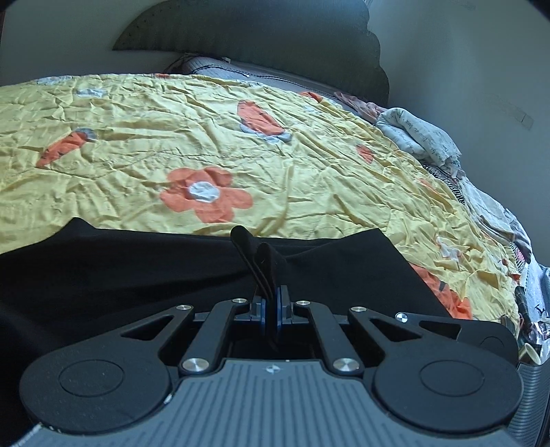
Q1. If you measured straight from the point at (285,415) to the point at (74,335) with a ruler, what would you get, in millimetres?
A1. roughly 149 mm

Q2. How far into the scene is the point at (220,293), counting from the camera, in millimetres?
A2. roughly 182 mm

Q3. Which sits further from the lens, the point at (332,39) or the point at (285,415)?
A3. the point at (332,39)

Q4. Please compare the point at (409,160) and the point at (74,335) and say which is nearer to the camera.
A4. the point at (74,335)

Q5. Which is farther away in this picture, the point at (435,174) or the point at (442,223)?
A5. the point at (435,174)

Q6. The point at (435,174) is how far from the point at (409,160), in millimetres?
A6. roughly 211 mm

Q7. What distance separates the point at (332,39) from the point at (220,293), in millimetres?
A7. roughly 1803 mm

